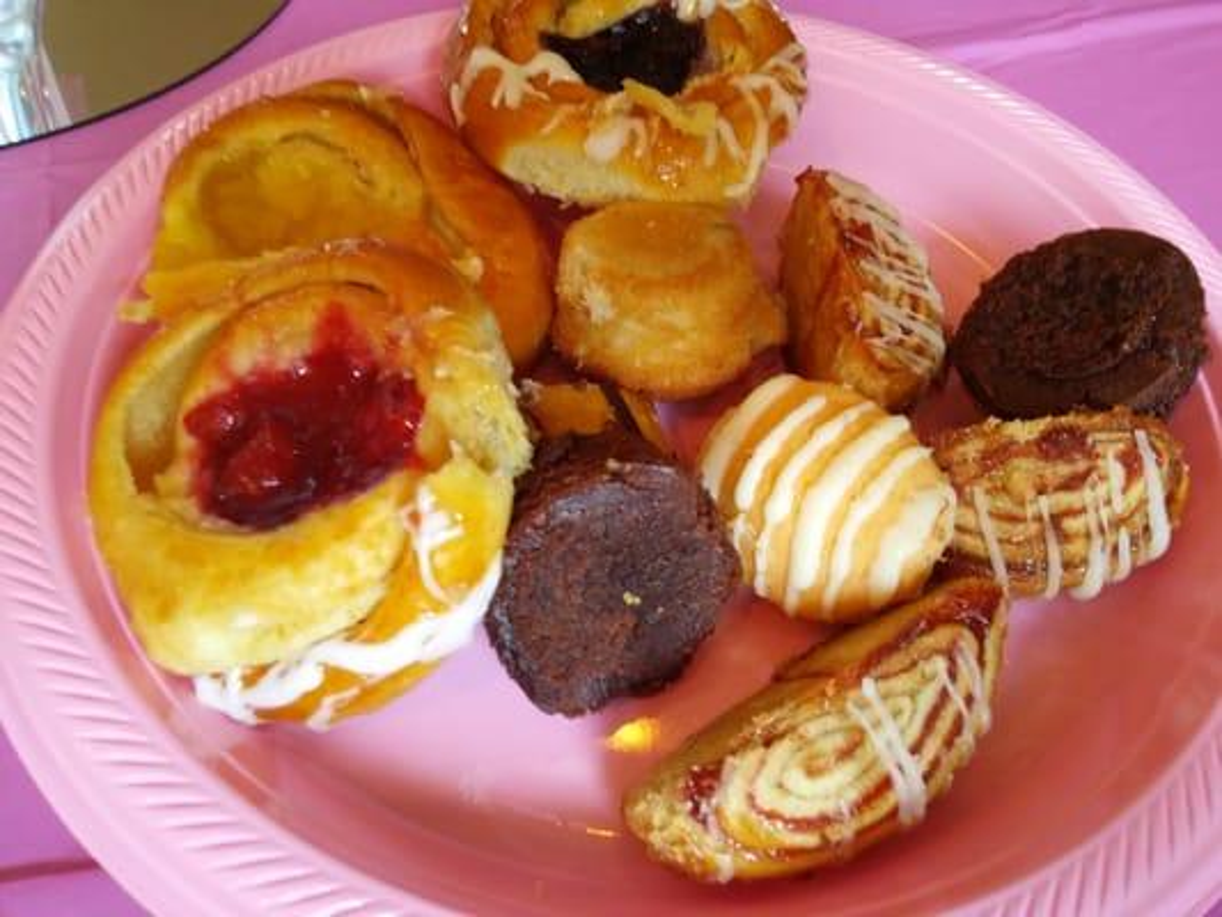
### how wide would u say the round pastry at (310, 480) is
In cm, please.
7.8 centimetres

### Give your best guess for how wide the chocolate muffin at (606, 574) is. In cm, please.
4.6 centimetres

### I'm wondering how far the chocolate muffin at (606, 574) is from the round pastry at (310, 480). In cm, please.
5.1 centimetres

